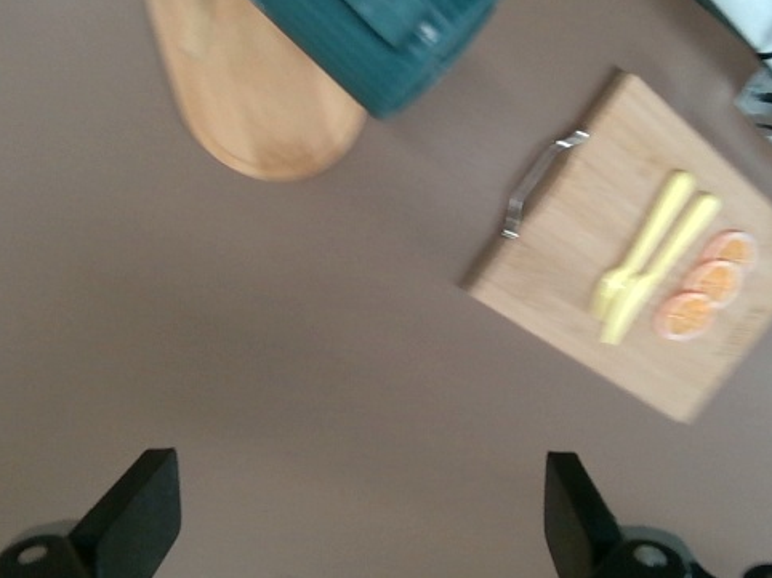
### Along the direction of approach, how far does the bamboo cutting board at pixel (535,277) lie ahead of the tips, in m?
0.416

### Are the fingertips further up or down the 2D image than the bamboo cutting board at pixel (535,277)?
down

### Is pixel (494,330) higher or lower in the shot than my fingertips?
higher

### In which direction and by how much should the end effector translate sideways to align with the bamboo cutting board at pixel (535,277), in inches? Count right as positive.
+5.3

